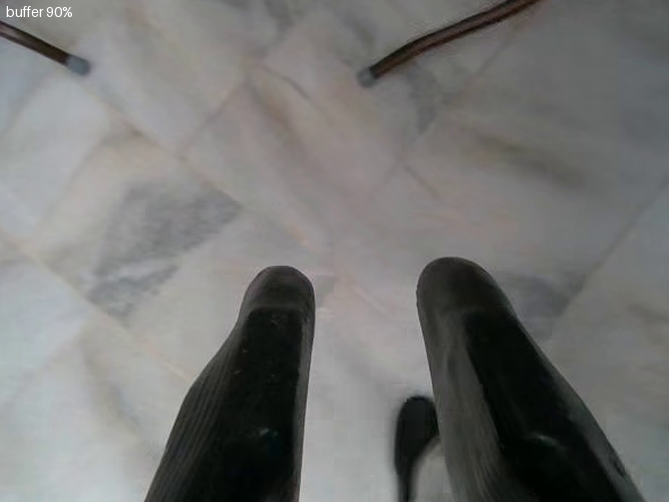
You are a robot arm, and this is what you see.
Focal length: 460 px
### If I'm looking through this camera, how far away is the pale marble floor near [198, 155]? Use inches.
28.1 inches

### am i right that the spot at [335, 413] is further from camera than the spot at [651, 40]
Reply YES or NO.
NO

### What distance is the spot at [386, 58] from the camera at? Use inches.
27.0 inches

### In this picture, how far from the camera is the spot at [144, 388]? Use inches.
25.6 inches

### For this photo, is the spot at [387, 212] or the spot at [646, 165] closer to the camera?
The spot at [387, 212]

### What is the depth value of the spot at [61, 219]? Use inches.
27.9 inches

